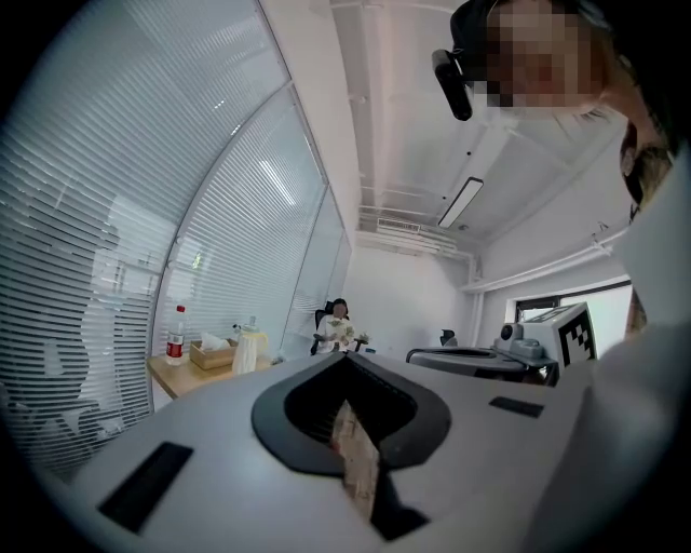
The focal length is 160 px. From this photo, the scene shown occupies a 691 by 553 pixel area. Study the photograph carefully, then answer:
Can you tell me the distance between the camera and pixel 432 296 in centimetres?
357.6

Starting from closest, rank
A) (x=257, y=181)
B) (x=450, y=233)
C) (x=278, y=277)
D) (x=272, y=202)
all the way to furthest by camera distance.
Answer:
(x=257, y=181) < (x=272, y=202) < (x=278, y=277) < (x=450, y=233)

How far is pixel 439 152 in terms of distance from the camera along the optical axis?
1.910 metres

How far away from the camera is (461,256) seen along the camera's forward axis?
10.911ft

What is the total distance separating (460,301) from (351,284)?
2710 mm

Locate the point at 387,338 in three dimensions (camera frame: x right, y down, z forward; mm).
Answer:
(960, 1478, 3529)

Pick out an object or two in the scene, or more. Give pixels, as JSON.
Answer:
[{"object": "distant table", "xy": [181, 375]}]

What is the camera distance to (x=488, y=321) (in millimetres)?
2692

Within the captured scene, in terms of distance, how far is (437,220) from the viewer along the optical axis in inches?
131.52

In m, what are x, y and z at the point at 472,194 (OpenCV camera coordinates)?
(1.700, -1.065, 1.722)

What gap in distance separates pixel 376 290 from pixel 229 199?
3.529 m

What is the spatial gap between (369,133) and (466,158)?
4.972 feet

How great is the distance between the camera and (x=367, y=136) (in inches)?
80.72

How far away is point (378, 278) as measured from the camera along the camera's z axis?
3.904 meters

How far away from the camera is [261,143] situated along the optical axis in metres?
0.714

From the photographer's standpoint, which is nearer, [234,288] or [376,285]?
[234,288]

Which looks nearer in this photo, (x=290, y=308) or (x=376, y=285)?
(x=290, y=308)

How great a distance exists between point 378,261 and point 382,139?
2.648m
